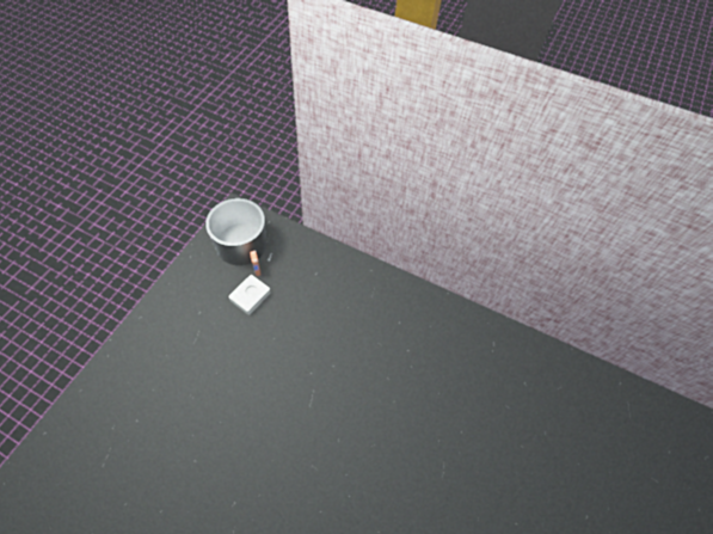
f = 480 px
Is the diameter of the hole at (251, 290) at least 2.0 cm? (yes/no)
Yes.
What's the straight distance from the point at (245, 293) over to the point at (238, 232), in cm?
17.9
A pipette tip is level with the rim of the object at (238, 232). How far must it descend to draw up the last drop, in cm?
8.3
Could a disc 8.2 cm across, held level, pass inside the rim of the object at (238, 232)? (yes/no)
Yes.
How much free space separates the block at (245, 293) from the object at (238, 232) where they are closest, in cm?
4.2
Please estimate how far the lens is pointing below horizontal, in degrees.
58
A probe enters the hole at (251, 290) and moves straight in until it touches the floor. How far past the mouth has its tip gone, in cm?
1.0
